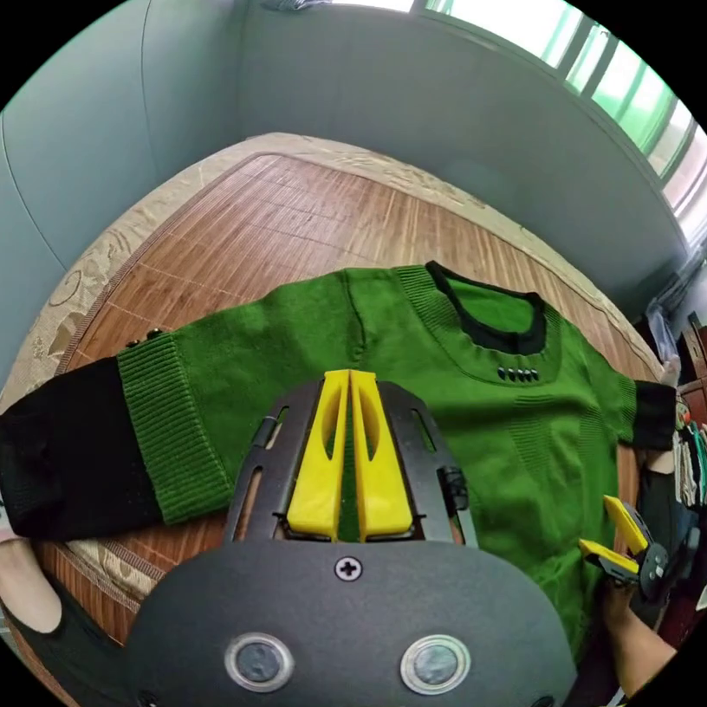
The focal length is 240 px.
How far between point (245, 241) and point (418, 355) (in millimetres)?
251

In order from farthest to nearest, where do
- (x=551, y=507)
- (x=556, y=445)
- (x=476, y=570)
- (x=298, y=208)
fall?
1. (x=298, y=208)
2. (x=556, y=445)
3. (x=551, y=507)
4. (x=476, y=570)

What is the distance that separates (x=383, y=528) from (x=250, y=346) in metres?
0.192

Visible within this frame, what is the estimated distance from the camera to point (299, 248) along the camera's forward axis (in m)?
0.290

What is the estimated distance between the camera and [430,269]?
308mm

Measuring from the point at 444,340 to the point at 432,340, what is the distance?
1.4 cm

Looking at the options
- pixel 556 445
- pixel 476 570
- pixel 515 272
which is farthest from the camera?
pixel 515 272

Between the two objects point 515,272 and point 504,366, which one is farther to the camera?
point 515,272

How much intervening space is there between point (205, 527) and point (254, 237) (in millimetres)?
317

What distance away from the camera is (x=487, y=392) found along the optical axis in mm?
244

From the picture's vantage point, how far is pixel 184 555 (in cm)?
11.7

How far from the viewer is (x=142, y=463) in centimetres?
13.7

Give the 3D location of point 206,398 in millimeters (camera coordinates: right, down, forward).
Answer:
(-122, 35, 178)

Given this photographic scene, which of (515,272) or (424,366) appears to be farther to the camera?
(515,272)

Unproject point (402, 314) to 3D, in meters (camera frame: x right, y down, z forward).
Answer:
(0.054, -0.044, 0.267)

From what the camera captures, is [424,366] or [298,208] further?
[298,208]

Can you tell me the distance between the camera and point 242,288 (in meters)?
0.243

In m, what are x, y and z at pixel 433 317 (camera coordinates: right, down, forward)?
(0.092, -0.043, 0.274)

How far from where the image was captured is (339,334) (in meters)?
0.235

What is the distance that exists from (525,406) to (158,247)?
497 millimetres

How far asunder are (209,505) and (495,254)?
1.808ft

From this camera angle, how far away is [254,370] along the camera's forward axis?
7.87 inches

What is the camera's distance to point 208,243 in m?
0.261
